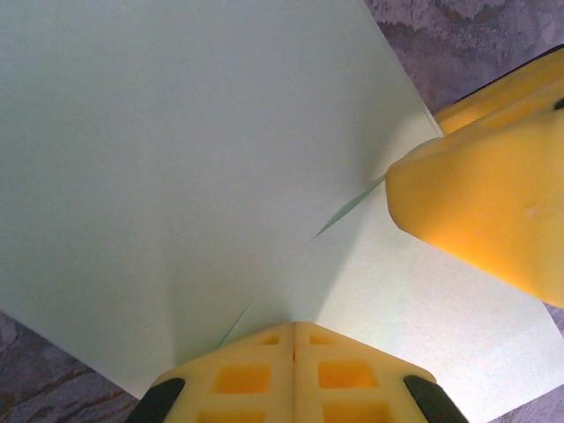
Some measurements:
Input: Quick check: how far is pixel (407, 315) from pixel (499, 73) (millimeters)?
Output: Roughly 96 mm
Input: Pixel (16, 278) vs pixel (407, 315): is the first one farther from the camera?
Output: No
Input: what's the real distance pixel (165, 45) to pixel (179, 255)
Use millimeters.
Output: Roughly 43 mm
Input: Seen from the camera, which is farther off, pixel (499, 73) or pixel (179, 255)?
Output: Pixel (499, 73)
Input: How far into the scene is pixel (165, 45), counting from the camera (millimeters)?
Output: Roughly 67 mm
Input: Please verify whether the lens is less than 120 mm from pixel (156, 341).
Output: Yes
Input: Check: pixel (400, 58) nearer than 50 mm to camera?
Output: No
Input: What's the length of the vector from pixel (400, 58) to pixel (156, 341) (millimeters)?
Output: Roughly 99 mm
